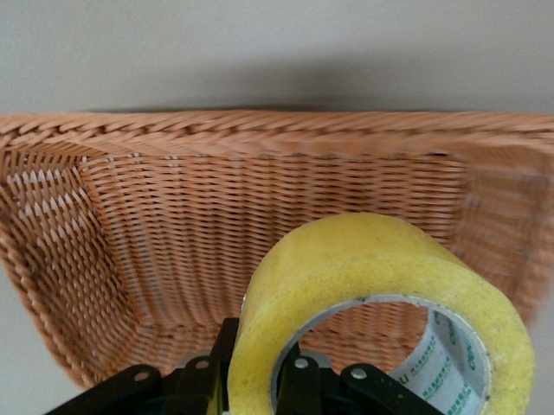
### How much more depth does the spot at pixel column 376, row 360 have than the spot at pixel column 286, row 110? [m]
0.073 meters

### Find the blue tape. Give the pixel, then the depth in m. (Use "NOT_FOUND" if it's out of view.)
NOT_FOUND

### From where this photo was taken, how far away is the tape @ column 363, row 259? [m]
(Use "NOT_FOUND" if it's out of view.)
0.109 meters

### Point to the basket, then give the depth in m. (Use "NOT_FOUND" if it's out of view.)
column 174, row 215, 0.259 meters

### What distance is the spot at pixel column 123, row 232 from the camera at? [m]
0.271 meters

